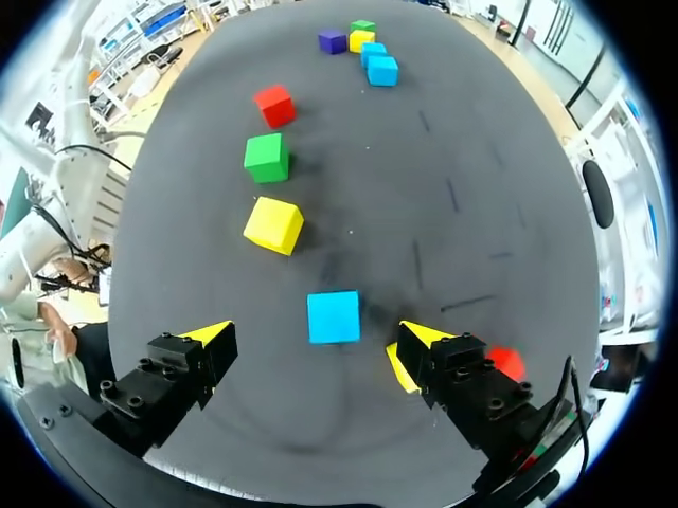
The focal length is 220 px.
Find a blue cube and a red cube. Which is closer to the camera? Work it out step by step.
Blue cube: at (333, 311), depth ~ 12.6 cm
Red cube: at (273, 101), depth ~ 17.3 cm
Comparison: 12.6 < 17.3
Closer: blue cube
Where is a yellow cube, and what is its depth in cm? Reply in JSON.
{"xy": [277, 221], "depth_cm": 14.3}
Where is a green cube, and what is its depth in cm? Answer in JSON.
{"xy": [267, 156], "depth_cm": 15.7}
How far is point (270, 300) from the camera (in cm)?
16.1
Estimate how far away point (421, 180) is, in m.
0.17
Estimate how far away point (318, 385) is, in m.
0.14
